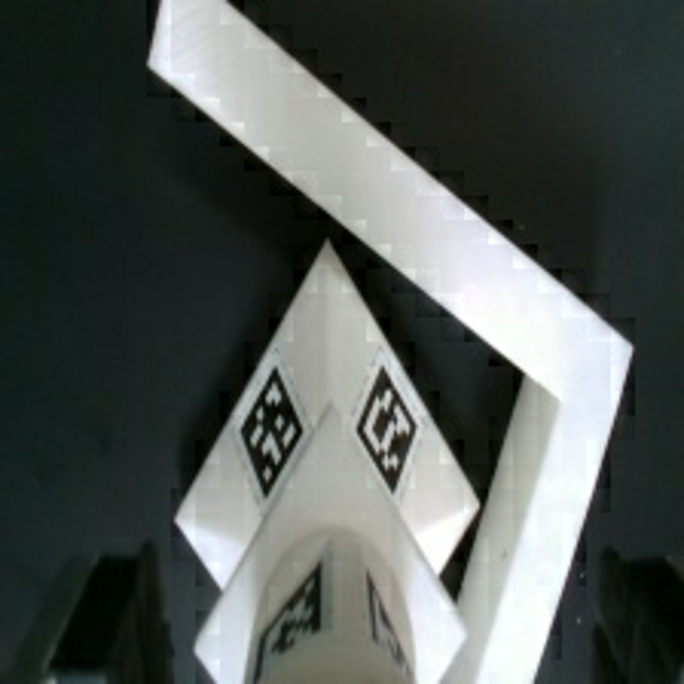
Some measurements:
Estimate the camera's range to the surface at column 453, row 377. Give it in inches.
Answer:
It's about 7.7 in away.
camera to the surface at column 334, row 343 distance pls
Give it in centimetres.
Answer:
I'd say 17.5 cm.
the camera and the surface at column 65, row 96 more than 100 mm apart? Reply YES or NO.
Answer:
YES
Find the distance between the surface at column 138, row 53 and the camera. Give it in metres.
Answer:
0.178 m from the camera.
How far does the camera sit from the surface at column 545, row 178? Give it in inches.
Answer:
Approximately 7.4 in.
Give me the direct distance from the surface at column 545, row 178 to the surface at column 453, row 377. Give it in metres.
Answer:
Roughly 0.056 m.
